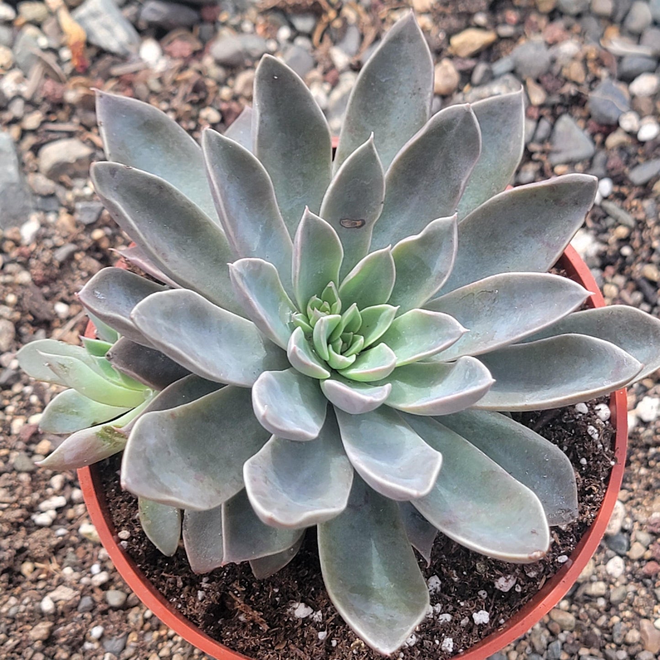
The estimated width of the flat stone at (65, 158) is 12 millimetres.
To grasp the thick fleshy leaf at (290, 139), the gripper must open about 18 millimetres.
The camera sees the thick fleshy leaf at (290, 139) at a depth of 257 millimetres.
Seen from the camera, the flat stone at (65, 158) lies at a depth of 351 millimetres.
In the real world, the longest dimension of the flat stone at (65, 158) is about 18 millimetres.
